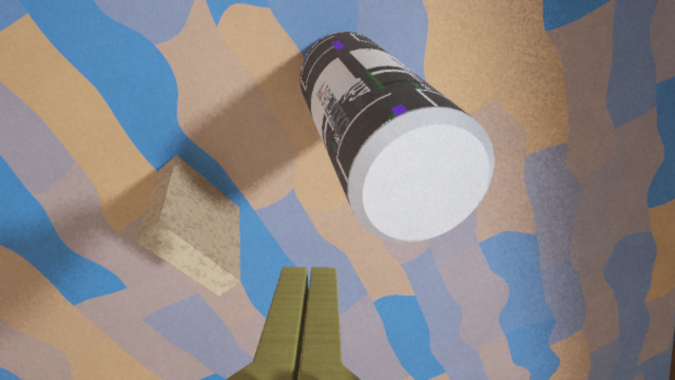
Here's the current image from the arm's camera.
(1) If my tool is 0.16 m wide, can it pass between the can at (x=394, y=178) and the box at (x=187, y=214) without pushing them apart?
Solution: No.
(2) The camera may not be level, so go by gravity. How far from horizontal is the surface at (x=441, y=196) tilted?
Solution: About 0°.
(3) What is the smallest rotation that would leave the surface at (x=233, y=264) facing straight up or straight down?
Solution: About 90°.
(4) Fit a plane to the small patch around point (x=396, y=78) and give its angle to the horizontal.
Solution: About 90°.
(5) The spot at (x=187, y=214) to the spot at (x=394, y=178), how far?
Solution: About 0.13 m.
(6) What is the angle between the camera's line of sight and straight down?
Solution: About 33°.
